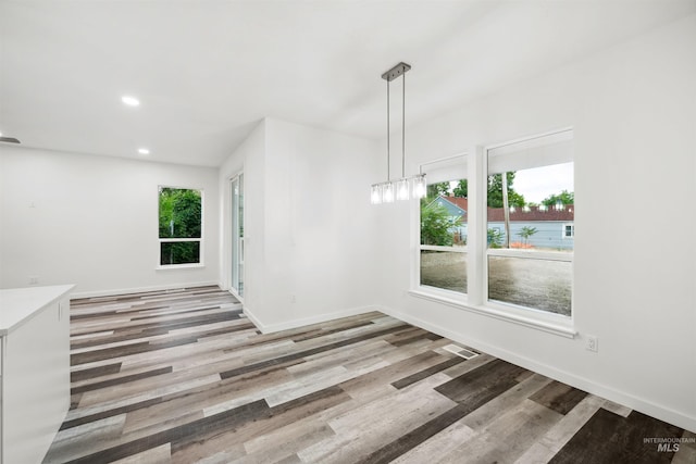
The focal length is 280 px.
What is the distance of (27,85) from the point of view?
2.74 meters

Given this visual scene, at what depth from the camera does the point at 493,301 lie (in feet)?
10.5

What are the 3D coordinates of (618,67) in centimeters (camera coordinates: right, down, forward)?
(213, -129, 220)

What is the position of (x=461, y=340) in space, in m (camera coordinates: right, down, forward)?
(1.34, 1.28, 3.29)

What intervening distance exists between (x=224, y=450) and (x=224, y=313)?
2.94 meters

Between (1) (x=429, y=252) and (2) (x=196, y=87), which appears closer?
(2) (x=196, y=87)

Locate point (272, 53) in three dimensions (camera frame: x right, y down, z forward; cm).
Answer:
(-63, -148, 231)

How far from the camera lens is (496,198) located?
3.16 meters

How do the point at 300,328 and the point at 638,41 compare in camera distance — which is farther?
the point at 300,328

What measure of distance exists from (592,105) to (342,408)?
3.19m

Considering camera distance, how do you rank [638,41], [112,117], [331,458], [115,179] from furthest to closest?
[115,179] → [112,117] → [638,41] → [331,458]

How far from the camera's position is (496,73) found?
8.50 ft

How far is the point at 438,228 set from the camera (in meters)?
3.79

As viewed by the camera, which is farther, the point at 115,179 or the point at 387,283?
the point at 115,179

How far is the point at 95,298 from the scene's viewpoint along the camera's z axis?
5297 millimetres

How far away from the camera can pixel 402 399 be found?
224 cm

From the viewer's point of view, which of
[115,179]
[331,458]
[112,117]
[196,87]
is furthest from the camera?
[115,179]

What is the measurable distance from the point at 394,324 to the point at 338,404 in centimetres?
193

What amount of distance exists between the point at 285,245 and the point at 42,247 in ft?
15.7

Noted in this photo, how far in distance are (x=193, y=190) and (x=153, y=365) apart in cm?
461

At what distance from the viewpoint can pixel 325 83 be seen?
276 centimetres

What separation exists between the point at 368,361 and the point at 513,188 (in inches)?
94.9

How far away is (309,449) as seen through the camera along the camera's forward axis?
68.0 inches
